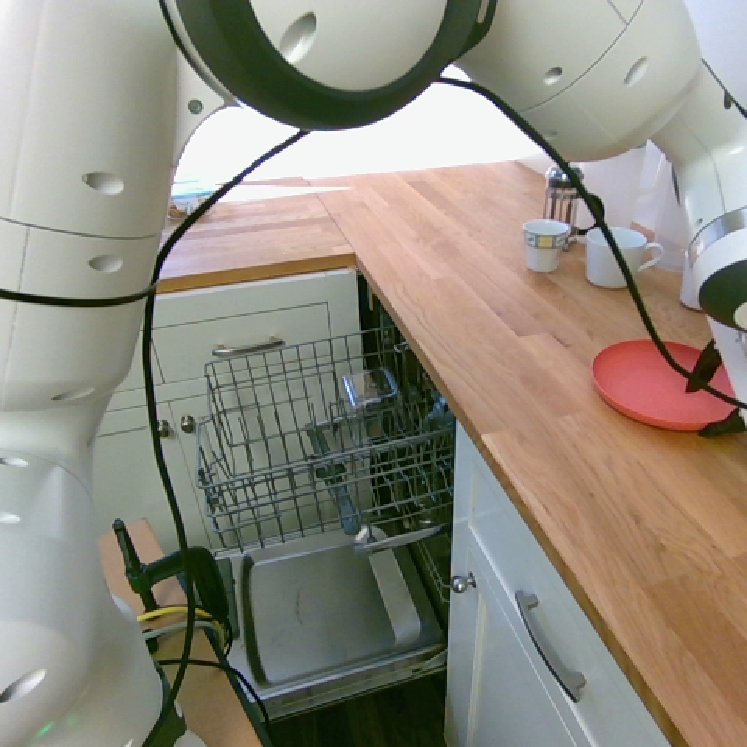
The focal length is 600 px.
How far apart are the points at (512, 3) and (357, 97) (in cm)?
11.1
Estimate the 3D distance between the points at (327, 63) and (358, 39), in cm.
1.3
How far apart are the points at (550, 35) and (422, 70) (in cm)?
10.2
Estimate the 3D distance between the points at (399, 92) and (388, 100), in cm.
0.5
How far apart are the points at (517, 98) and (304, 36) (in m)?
0.160
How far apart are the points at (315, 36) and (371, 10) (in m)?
0.020
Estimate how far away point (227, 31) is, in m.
0.193
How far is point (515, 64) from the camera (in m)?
0.299
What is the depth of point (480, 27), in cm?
24.6
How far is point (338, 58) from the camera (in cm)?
20.0
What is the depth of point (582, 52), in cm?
29.0
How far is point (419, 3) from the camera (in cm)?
20.0
